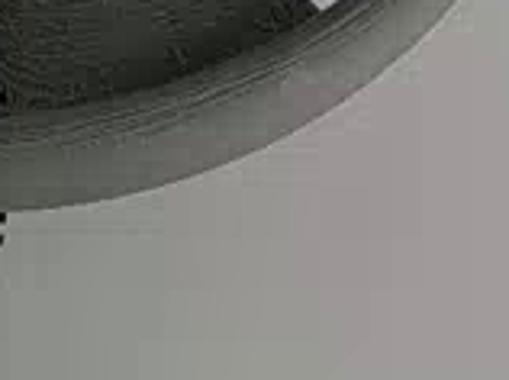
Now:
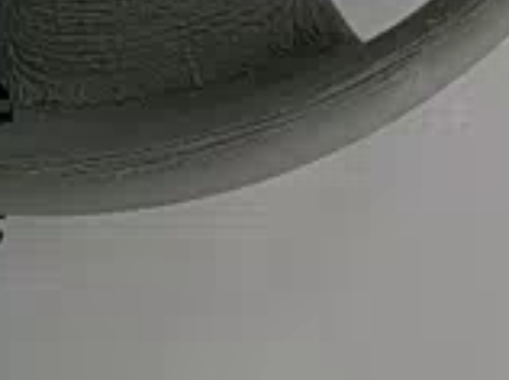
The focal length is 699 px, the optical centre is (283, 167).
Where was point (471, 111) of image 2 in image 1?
[322, 137]
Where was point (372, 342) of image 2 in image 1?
[246, 280]
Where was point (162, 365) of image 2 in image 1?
[111, 286]
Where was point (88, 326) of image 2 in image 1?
[65, 259]
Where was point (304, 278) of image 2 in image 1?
[206, 236]
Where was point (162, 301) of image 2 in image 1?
[114, 245]
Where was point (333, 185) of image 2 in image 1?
[229, 178]
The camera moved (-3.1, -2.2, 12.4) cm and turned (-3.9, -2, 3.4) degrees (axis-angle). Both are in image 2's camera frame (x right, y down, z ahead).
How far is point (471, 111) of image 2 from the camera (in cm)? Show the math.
In image 1: (322, 137)
Lens distortion: small
Without the rotation = (322, 137) rotated by (3.9, 2, -3.4) degrees = (344, 86)
Disparity in x = 344 - 471 = -127 px
Pixels from centre = 344 - 283 = 61 px
Depth = (focal length × move right - pixels from centre × move ahead) / disparity = (699 × (-3.1) - 61 × 12.4) / (-127) = (-2166.9 - 756.4) / (-127) = -2923.3 / (-127) = 23.0 cm
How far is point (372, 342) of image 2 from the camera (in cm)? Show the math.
In image 1: (246, 280)
Lens distortion: small
Without the rotation = (246, 280) rotated by (3.9, 2, -3.4) degrees = (276, 233)
Disparity in y = 233 - 342 = -109 px
Pixels from centre = 233 - 167 = 66 px
Depth = (focal length × move down - pixels from centre × move ahead) / disparity = (699 × (-2.2) - 66 × 12.4) / (-109) = (-1537.8 - 818.4) / (-109) = -2356.2 / (-109) = 21.6 cm
